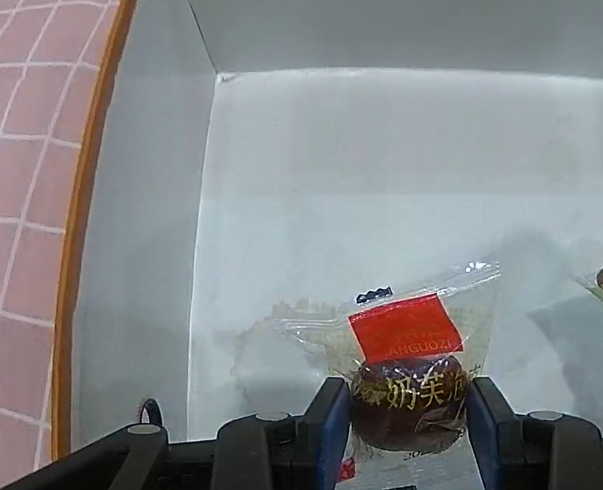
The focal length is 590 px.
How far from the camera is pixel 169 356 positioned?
0.743ft

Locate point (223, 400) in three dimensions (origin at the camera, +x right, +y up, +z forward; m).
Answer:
(-0.034, -0.065, 0.243)

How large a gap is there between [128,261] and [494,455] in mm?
133

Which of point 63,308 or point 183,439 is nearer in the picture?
point 63,308

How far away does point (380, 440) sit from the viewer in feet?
0.48

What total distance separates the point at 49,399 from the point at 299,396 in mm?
119

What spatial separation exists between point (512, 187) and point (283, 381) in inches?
5.38

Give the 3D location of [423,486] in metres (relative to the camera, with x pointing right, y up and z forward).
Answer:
(0.047, -0.098, 0.222)

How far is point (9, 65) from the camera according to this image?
31.6 cm

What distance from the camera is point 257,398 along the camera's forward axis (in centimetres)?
24.2

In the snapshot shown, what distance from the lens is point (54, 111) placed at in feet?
0.98

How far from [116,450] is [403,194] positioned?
0.20m

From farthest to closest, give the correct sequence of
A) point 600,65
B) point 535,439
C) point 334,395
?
point 600,65
point 334,395
point 535,439

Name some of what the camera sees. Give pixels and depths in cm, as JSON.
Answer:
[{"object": "red-label date pack", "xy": [405, 348], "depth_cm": 14.6}]

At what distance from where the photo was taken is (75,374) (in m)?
0.15

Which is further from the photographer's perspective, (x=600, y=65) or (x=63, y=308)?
(x=600, y=65)

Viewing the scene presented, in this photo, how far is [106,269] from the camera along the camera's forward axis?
0.17 m

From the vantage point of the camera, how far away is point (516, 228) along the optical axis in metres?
0.25
